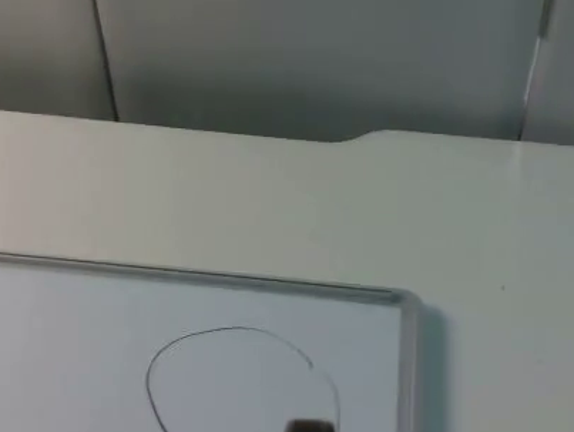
Distance from camera: which is greater, the spot at 100,337 or the spot at 12,52?
the spot at 12,52

quick q: the spot at 549,178 farther from cam than the spot at 234,281?
yes

Estimate depth: the spot at 187,419. Use cm. Roughly is fine.
roughly 55 cm

Has the spot at 215,348 got more than 110 cm of space between it and the camera?
no

Give me the direct distance from the spot at 549,178 to the spot at 215,348. Use cm. Roughly is fine.
roughly 34 cm

